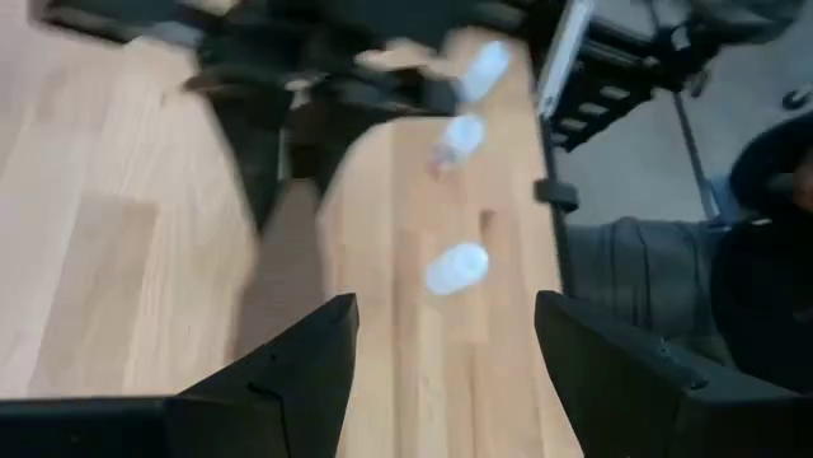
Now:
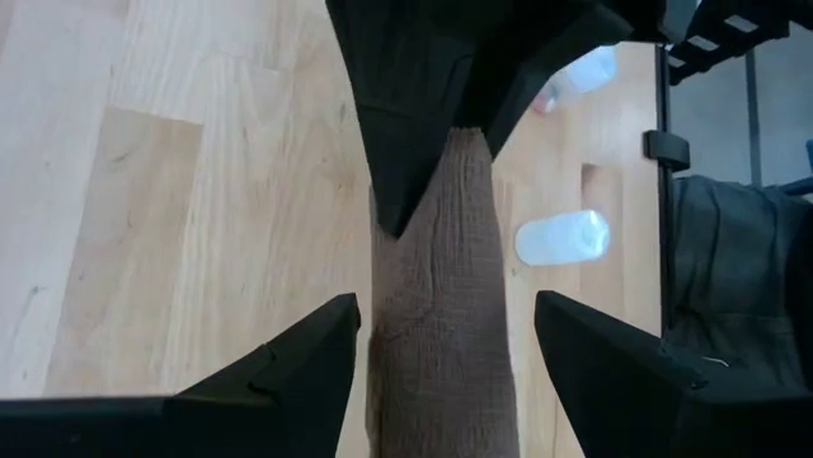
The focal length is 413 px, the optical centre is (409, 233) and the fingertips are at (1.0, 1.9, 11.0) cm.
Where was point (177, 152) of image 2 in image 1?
[137, 227]
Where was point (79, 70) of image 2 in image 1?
[64, 171]
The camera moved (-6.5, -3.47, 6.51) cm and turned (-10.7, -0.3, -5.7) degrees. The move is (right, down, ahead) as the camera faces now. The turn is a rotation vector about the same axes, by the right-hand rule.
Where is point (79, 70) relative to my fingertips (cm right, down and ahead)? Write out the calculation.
In image 1: (64, 171)
Lens distortion: small, but the parallax is too slight for a reliable depth
Depth by eye ≈ 21.9 cm
Right of the camera ≈ -17.8 cm
Down from the camera ≈ -8.7 cm
Offset = (right, down, depth) − fingertips = (-17.8, -8.7, 21.9) − (1.0, 1.9, 11.0) = (-18.8, -10.6, 10.9) cm
Between the fingers? no
